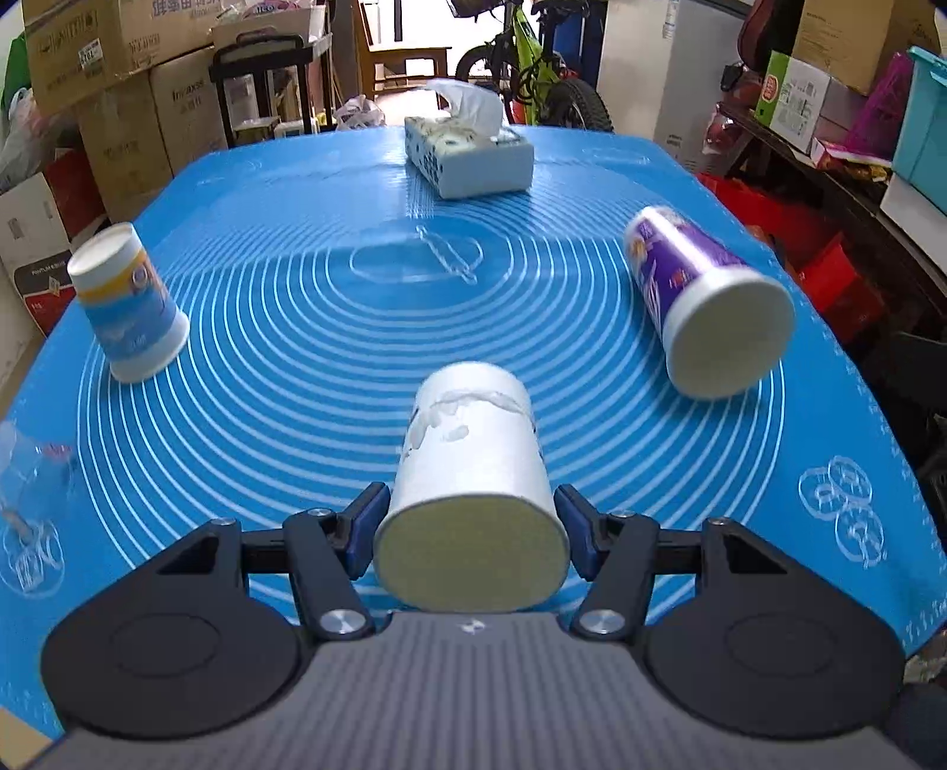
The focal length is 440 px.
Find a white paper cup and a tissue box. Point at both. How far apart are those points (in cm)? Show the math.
White paper cup: at (467, 467), depth: about 11.2 cm
Tissue box: at (467, 154), depth: about 33.5 cm
Offset in the image plane: about 21.5 cm
Depth offset = 33.5 - 11.2 = 22.3 cm
Total distance = sqrt(offset in the image plane^2 + depth offset^2) = sqrt(21.5^2 + 22.3^2) = 31.0 cm
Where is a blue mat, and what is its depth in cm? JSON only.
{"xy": [296, 308], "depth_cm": 26.7}
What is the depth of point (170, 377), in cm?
22.7
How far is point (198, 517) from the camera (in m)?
0.17
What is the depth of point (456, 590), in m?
0.11
